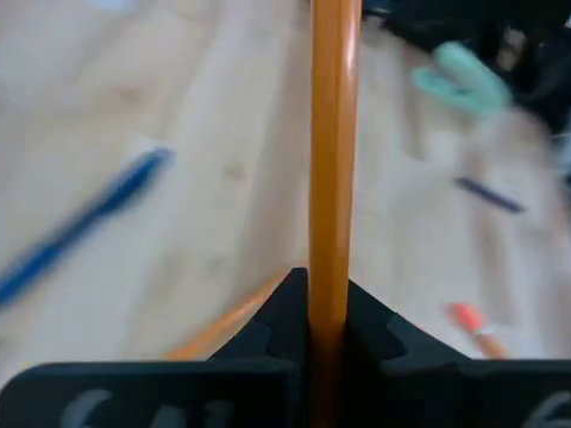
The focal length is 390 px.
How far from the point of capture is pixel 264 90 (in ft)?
1.117

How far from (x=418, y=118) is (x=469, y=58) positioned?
102 millimetres

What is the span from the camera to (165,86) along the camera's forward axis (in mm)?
292

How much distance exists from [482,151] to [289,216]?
306 millimetres

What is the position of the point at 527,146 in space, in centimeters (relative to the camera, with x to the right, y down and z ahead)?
(33.1, -9.2, 53.3)

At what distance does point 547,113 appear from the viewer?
0.580m

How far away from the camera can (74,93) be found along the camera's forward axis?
25.2 centimetres

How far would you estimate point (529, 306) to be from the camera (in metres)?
0.363

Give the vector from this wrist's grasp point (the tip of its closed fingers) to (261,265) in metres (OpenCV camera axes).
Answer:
(-0.024, 0.014, 0.144)

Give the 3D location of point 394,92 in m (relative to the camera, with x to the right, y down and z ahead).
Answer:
(0.123, -0.138, 0.441)

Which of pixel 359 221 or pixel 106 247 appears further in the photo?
pixel 359 221

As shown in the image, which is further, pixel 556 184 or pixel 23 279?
pixel 556 184

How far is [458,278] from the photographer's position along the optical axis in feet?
1.105

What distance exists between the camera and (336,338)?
0.072m

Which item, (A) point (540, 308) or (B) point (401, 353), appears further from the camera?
(A) point (540, 308)

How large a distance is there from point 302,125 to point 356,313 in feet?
0.928

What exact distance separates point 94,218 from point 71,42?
0.470 ft

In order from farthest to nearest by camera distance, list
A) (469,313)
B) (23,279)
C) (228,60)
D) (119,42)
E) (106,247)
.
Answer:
(228,60), (469,313), (119,42), (106,247), (23,279)

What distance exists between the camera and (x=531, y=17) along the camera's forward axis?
1.564 ft

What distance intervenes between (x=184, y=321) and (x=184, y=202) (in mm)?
78

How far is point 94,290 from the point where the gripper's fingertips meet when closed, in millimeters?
143

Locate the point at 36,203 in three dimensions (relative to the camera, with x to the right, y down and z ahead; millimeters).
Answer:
(-137, -6, 208)

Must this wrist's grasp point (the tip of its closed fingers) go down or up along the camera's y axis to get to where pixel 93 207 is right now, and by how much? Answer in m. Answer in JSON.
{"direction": "up", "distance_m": 0.024}

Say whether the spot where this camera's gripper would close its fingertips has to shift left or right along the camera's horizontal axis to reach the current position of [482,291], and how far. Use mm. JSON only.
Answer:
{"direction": "right", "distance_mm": 167}

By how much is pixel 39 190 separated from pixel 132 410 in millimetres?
217

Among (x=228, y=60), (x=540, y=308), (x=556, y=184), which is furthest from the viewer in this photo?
(x=556, y=184)

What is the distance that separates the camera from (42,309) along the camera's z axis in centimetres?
18.5
